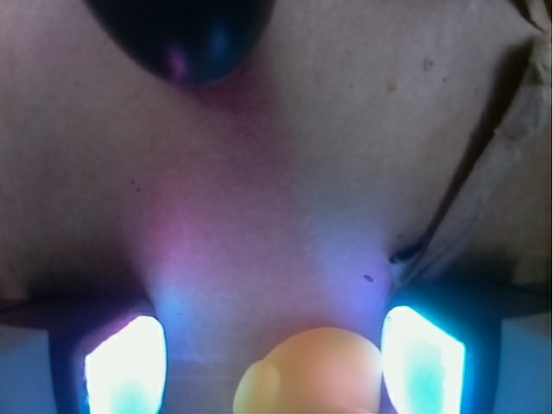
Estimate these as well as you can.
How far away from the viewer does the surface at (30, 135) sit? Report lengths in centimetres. 4.4
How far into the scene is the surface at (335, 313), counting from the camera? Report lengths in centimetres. 6.1
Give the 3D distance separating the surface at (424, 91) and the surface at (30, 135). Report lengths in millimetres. 65
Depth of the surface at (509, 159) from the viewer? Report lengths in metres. 0.044
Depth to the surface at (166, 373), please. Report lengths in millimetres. 65
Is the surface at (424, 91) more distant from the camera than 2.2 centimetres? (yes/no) Yes.
